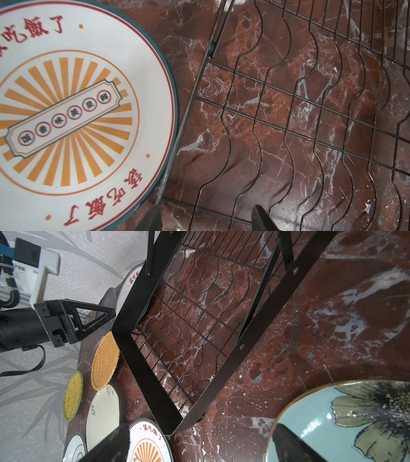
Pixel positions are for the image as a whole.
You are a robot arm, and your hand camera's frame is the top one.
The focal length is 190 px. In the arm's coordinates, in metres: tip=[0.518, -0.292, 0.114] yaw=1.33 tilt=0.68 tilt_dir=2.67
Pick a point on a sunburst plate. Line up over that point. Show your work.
Sunburst plate: pixel (58, 123)
Spot straight below the gripper: (187, 184)
Error right in the image ≈ -0.120 m
Error up in the image ≈ 0.055 m
Image right, in the arm's axes = (cos(yaw), sin(yaw)) = (cos(1.33), sin(1.33)) = (0.238, 0.971)
Image up, in the arm's axes = (-sin(yaw), cos(yaw)) = (-0.971, 0.238)
Move = error right × image right + error up × image up = -0.120 × (0.238, 0.971) + 0.055 × (-0.971, 0.238) = (-0.082, -0.103) m
Goal = tip + move = (0.518, -0.292) + (-0.082, -0.103) = (0.436, -0.395) m
Distance to move = √((-0.082)² + (-0.103)²) = 0.132 m
Lined up before moving (within 0.02 m)? 0.132 ≥ 0.02, so no
